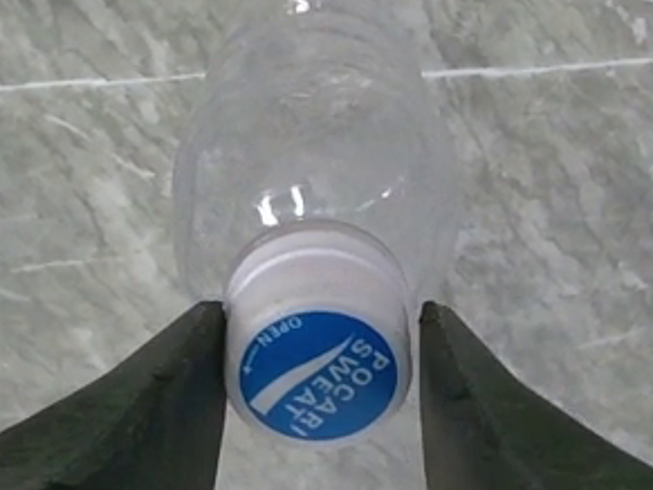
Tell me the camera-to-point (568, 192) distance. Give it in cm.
35.0 centimeters
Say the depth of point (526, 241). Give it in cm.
36.0 centimeters
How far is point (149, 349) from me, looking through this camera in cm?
11.7 centimeters
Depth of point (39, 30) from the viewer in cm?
32.5 centimeters
